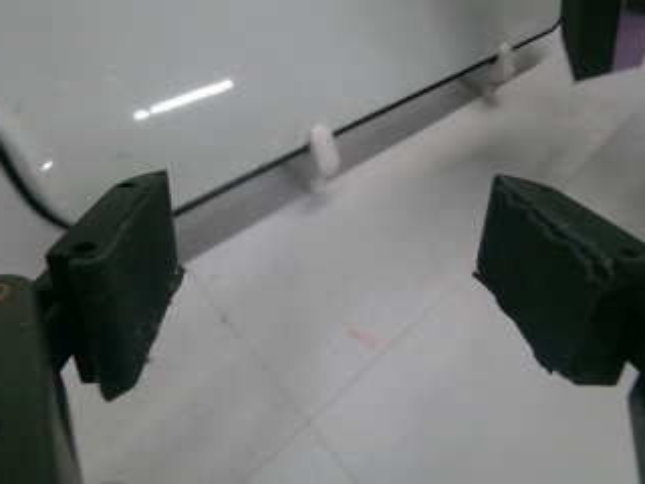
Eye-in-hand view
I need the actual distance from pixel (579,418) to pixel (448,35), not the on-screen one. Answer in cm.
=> around 20.6 centimeters
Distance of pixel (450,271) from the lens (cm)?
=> around 21.8 centimeters
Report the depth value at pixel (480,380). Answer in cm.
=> around 18.9 centimeters
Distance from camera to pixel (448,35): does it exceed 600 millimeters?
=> no
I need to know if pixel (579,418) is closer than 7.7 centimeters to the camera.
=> no
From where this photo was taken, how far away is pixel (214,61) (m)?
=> around 0.160 meters
